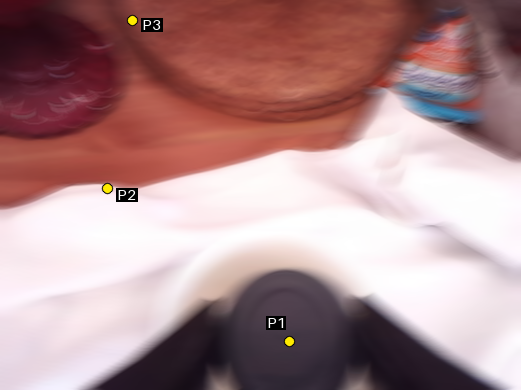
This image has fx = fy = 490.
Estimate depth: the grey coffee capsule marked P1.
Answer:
That's 11 cm.
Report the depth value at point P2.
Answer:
Point P2 sits about 26 cm away.
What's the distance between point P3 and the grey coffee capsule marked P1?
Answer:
About 26 cm.
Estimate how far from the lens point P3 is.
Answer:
It's about 30 cm away.
